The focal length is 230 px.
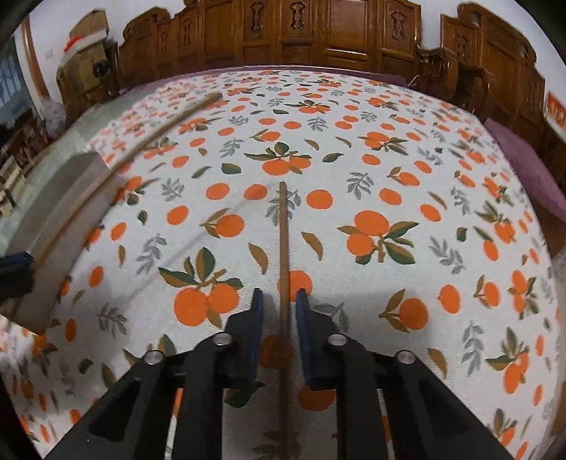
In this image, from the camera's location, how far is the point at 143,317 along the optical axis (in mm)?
124

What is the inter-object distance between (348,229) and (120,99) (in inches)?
37.00

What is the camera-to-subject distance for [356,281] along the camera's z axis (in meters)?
0.134

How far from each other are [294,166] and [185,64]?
1.461m

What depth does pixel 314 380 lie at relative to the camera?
0.208ft

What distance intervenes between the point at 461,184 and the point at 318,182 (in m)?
0.166

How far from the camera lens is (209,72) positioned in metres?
0.954

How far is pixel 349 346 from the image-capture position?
0.073 meters

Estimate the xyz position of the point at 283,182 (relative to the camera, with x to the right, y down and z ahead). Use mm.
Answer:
(1, -40, 190)

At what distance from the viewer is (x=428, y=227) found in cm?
15.5

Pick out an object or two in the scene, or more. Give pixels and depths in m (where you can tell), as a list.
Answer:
- table (353,148): 0.220 m
- tray (61,221)

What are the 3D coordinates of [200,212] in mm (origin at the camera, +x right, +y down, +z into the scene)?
(-67, -15, 176)

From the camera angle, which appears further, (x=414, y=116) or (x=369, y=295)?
(x=414, y=116)

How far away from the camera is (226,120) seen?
10.97 inches

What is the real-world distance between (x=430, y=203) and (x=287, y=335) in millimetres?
163

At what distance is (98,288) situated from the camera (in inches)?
5.41

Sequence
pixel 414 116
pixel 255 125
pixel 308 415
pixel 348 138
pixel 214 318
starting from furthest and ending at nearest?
1. pixel 414 116
2. pixel 255 125
3. pixel 348 138
4. pixel 214 318
5. pixel 308 415

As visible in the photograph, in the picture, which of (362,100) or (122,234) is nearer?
(122,234)
